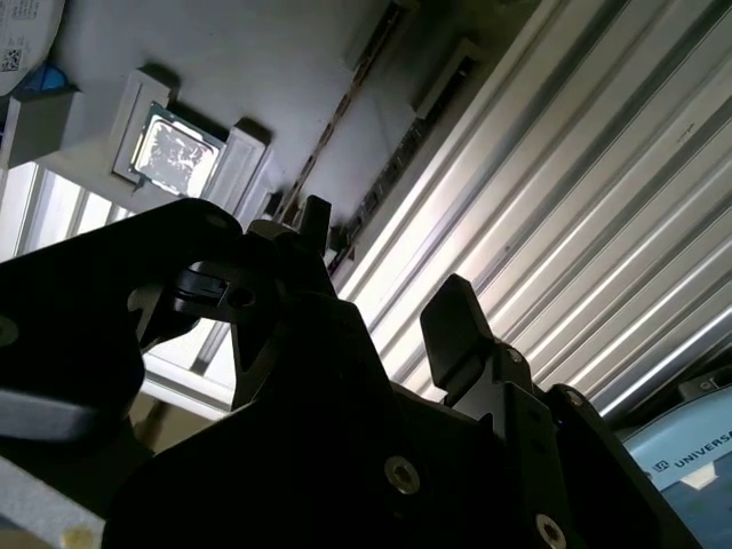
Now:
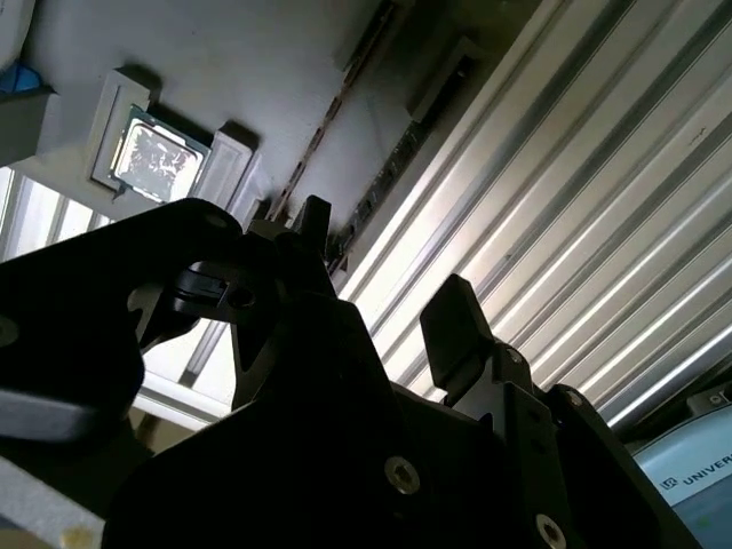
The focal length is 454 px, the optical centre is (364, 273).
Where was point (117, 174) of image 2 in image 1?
[137, 168]
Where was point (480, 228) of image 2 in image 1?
[480, 220]
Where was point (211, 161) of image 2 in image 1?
[226, 156]
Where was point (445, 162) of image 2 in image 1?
[447, 158]
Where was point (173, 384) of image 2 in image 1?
[185, 372]
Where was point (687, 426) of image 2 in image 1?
[679, 410]
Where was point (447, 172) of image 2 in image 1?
[449, 166]
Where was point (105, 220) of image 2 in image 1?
[123, 212]
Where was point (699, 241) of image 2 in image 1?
[688, 234]
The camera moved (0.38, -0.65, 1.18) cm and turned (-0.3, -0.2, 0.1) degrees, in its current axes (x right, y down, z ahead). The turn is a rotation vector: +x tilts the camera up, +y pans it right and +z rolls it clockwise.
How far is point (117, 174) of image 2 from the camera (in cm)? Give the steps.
Same point in image 1: (137, 168)
Lens distortion: small
With the camera's turn undone = (137, 168) rotated by (0.3, 0.2, -0.1) degrees = (139, 166)
Disparity in x = 139 - 117 = 22 px
Pixels from centre = 139 - 364 = -225 px
Depth = (focal length * move right - pixels from centre * move ahead) / disparity = (454 * 0.38 - (-225) * 1.18) / 22 = (172.52 - (-265.5)) / 22 = 438.02 / 22 = 19.9 cm
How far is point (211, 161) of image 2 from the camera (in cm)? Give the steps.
Same point in image 1: (226, 156)
Lens distortion: small
With the camera's turn undone = (226, 156) rotated by (0.3, 0.2, -0.1) degrees = (227, 154)
Disparity in x = 227 - 211 = 16 px
Pixels from centre = 227 - 364 = -137 px
Depth = (focal length * move right - pixels from centre * move ahead) / disparity = (454 * 0.38 - (-137) * 1.18) / 16 = (172.52 - (-161.66)) / 16 = 334.18 / 16 = 20.9 cm
